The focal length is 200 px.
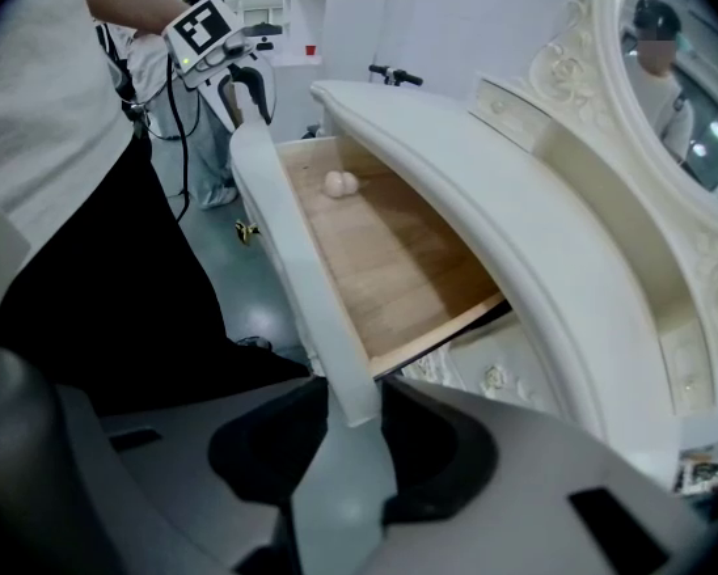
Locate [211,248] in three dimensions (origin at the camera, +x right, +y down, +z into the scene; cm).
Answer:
(-82.5, -21.3, 94.5)

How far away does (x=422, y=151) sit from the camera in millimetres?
145

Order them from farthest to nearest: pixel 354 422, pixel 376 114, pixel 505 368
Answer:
pixel 376 114
pixel 505 368
pixel 354 422

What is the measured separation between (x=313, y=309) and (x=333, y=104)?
27.3cm

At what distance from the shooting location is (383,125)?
0.16 m

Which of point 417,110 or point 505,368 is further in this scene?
point 417,110

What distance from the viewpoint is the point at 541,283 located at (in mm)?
98

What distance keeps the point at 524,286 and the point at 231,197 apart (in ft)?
4.81

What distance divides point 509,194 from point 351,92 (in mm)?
284

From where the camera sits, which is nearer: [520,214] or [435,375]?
[520,214]

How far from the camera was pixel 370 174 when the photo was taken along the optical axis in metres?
0.33

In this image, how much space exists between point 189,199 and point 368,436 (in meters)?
1.79

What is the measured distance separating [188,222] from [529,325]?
1.58 m

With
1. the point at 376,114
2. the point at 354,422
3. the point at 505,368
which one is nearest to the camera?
the point at 354,422

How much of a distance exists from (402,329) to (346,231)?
0.15 meters

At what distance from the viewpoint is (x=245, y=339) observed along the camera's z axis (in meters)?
0.73

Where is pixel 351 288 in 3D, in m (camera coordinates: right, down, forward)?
(-0.008, 0.002, 0.234)

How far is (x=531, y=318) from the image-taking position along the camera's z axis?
105 millimetres

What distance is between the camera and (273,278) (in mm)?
902

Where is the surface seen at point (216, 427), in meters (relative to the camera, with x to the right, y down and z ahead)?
(-0.039, 0.040, 0.042)

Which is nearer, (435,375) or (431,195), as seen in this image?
(431,195)

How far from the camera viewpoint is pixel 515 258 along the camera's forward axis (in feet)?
0.35

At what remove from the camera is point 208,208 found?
1.06 meters
